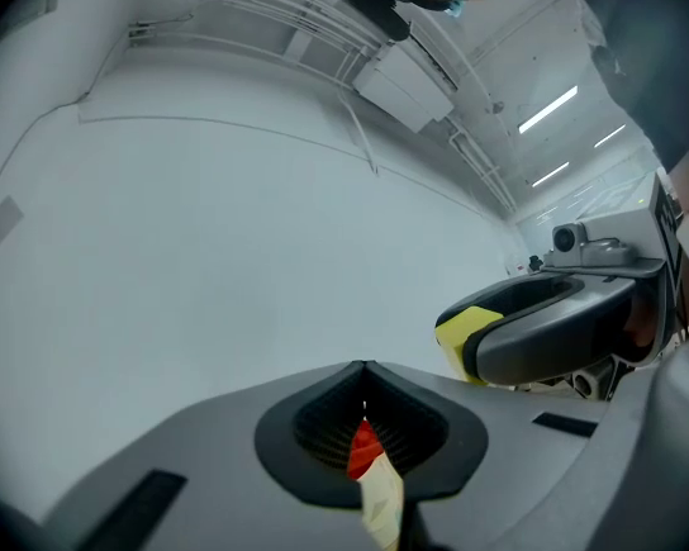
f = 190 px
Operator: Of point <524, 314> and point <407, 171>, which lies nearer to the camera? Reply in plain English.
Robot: It's point <524, 314>.
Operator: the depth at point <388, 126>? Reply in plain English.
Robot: It's about 1.919 metres away.
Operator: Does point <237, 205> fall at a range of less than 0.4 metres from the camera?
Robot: no
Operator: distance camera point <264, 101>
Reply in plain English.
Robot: That's 0.870 metres.
